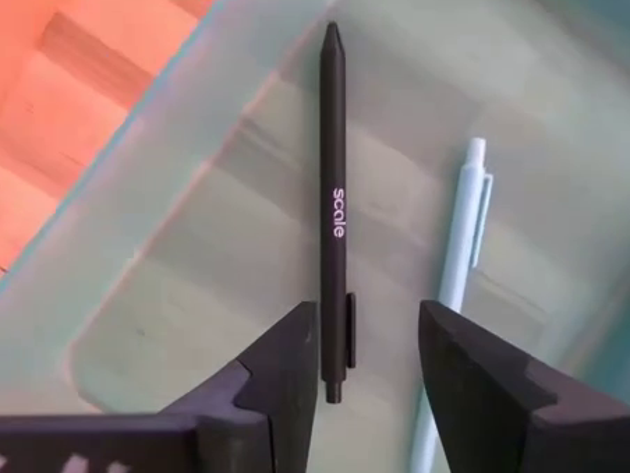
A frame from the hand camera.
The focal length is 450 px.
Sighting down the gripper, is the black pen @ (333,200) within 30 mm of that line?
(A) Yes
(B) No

(A) Yes

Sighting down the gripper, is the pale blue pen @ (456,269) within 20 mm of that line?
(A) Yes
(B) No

(B) No

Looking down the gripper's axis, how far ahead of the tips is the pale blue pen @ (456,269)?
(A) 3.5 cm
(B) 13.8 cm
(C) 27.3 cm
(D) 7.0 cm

(D) 7.0 cm

